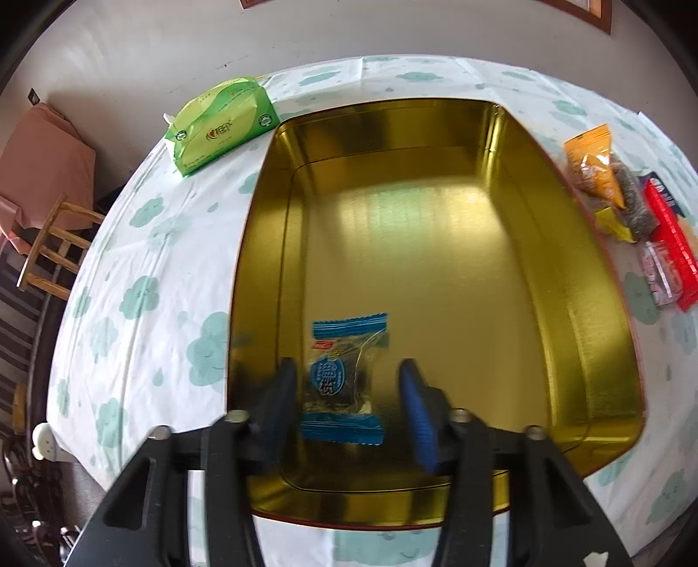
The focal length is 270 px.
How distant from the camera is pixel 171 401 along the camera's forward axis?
0.144 metres

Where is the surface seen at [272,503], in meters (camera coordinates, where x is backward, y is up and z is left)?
(-0.081, -0.083, 0.030)

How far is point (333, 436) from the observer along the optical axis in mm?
110

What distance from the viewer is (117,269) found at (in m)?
0.218

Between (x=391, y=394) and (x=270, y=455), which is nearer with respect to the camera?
(x=270, y=455)

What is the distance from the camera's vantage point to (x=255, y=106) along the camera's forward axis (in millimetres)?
221

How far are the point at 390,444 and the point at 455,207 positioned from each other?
15.1cm

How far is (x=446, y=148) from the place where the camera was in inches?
7.55

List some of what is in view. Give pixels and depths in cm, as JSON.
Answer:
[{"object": "gold-lined tin", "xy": [436, 244], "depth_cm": 15.7}]

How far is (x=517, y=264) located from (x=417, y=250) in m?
0.065

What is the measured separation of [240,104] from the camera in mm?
218

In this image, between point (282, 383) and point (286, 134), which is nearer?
point (282, 383)

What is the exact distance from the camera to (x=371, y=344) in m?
0.125

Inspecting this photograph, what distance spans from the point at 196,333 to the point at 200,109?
0.254m

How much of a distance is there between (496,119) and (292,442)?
0.257 metres

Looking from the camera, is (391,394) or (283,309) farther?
(283,309)

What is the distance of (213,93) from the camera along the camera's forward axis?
0.698ft

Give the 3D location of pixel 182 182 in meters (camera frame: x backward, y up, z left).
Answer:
(-0.252, 0.134, 0.194)
